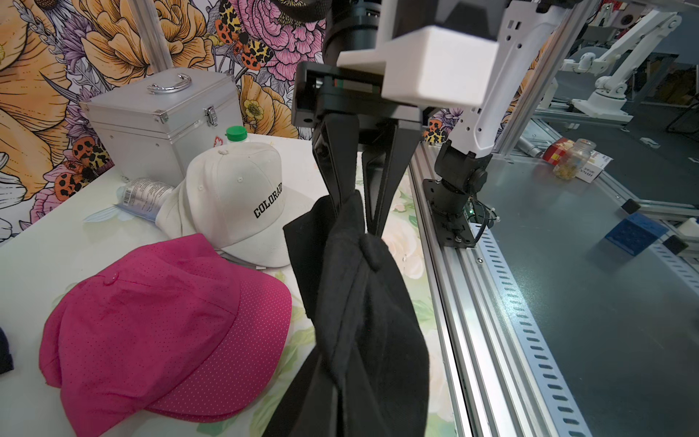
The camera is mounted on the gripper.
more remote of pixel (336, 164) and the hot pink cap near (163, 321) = hot pink cap near (163, 321)
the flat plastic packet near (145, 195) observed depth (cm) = 46.9
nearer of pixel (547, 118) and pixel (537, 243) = pixel (537, 243)
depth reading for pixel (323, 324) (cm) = 7.9
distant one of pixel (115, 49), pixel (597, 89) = pixel (597, 89)
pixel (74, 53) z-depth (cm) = 49.0
